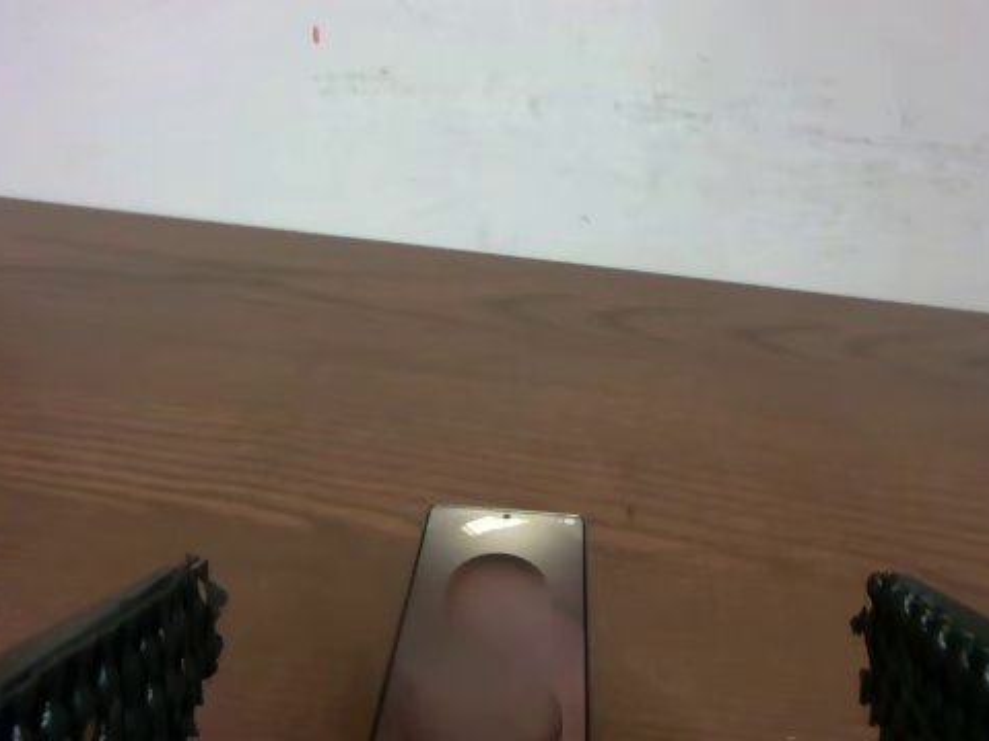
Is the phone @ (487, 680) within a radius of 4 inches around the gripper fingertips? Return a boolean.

false

